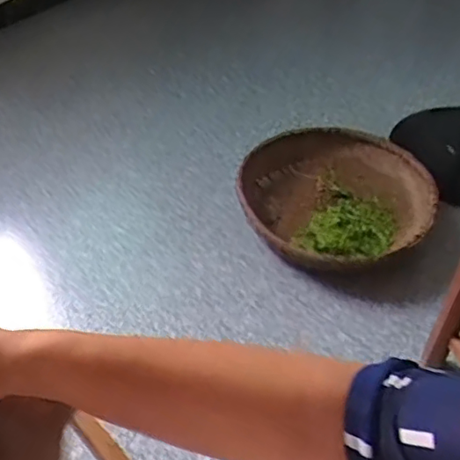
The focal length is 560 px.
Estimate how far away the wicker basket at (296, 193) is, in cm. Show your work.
Endpoints: (238, 198), (438, 198)
True size ≈ 43.9 cm
Apparent size = 438 − 238 = 200 px
Depth = focal length × true size / apparent size = 560 × 43.9 / 200 = 122.9 cm
